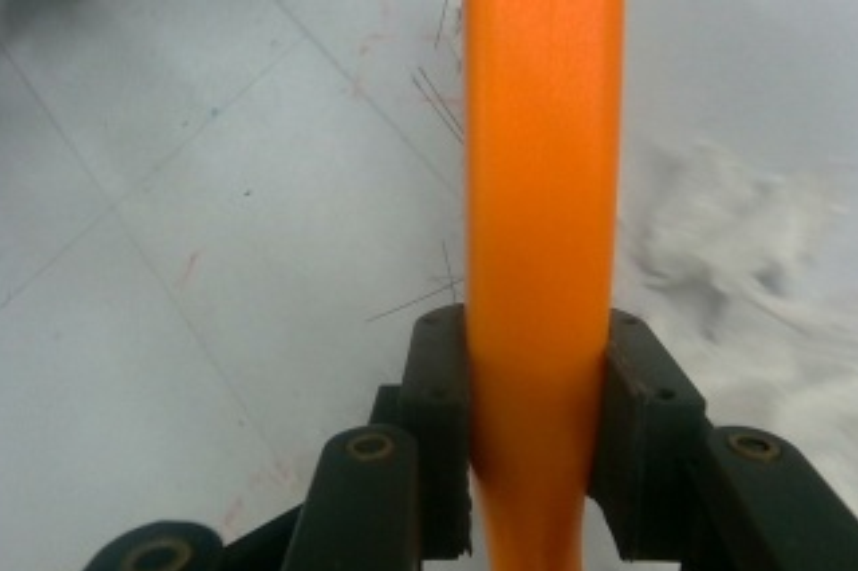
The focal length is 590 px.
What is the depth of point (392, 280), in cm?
17.5
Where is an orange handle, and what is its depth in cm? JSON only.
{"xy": [542, 44], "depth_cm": 7.9}
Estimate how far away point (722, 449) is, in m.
0.07
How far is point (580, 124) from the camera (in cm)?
8.1
